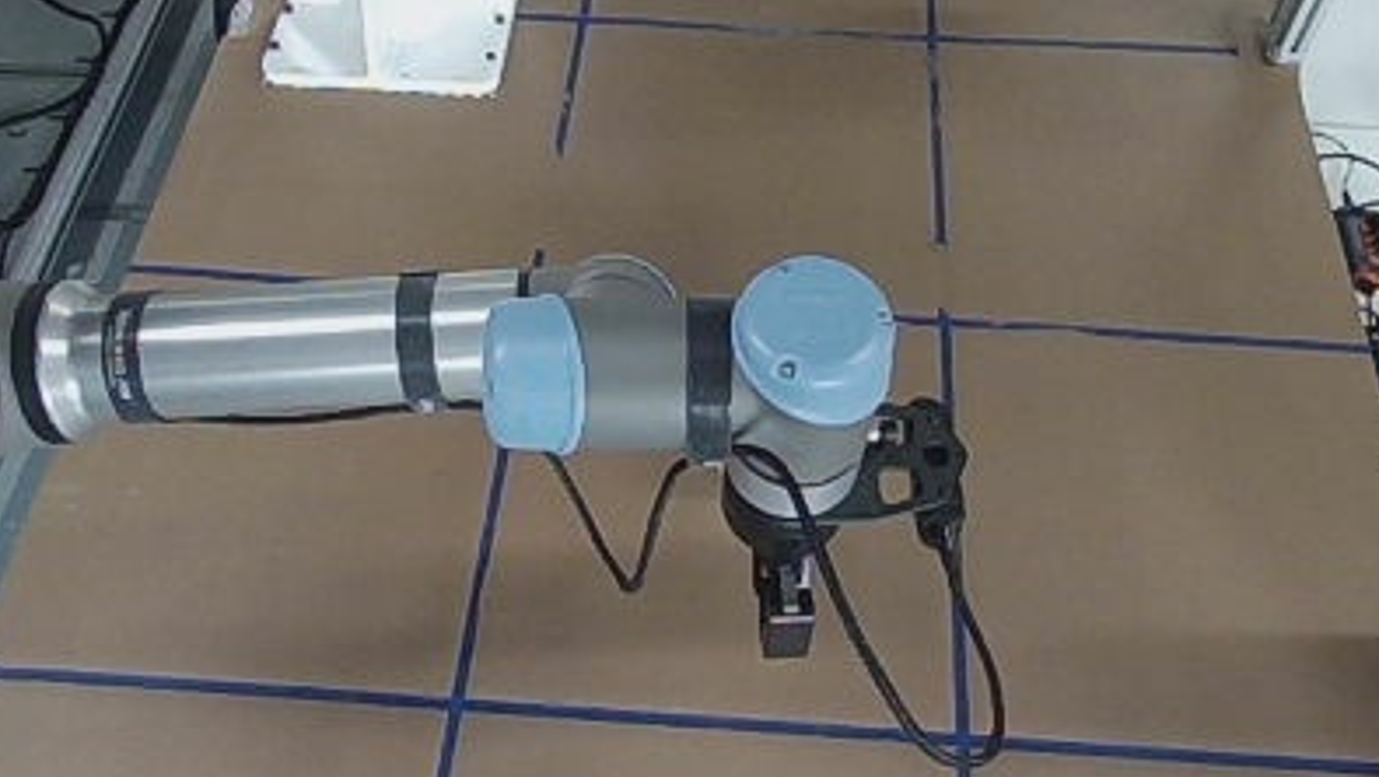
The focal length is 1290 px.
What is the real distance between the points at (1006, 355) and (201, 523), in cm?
74.0
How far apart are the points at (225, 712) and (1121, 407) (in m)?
0.811
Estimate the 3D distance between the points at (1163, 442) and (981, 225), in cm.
28.8
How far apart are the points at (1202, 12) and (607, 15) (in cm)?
68.9
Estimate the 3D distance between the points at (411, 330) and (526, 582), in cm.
41.9
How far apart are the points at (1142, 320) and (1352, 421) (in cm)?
20.4
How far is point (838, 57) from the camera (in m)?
1.449
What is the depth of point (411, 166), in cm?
135.0
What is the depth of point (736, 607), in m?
1.067
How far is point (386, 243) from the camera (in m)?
1.291
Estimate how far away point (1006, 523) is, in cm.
111.6
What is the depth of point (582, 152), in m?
1.363
